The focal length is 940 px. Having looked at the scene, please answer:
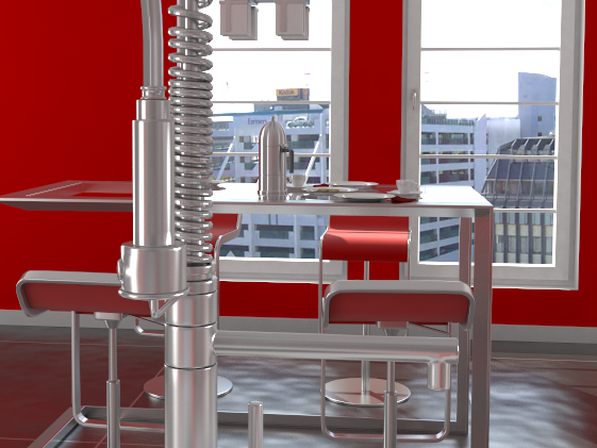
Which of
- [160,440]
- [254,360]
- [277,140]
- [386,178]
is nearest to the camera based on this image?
[277,140]

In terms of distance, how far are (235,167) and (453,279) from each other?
1.44 meters

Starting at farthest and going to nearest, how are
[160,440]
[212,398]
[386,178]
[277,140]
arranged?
[386,178] > [160,440] > [277,140] > [212,398]

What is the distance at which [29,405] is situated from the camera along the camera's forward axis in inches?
165

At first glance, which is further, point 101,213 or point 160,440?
point 101,213

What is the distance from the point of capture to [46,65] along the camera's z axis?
5513 mm

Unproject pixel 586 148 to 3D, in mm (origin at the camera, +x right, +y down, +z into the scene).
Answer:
(1610, -424, 5300)

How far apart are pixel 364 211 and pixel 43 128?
3007 mm

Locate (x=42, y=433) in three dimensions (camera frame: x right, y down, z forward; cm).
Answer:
(-103, 84, 383)

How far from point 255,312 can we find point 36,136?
5.48ft

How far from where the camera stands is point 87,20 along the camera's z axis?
17.9 feet

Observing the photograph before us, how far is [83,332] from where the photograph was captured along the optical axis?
18.2ft

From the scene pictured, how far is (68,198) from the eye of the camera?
3.23m

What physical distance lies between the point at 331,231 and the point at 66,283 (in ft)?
6.56

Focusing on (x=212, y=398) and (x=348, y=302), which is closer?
(x=212, y=398)

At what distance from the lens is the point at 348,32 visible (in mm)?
5461

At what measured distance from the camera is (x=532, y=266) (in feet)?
18.1

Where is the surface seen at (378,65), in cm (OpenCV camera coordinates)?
(45, -90, 534)

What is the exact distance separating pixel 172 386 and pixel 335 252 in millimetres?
3467

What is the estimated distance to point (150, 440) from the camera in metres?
3.78

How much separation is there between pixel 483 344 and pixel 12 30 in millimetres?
3634

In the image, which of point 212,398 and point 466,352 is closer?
point 212,398

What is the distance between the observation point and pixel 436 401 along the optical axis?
170 inches
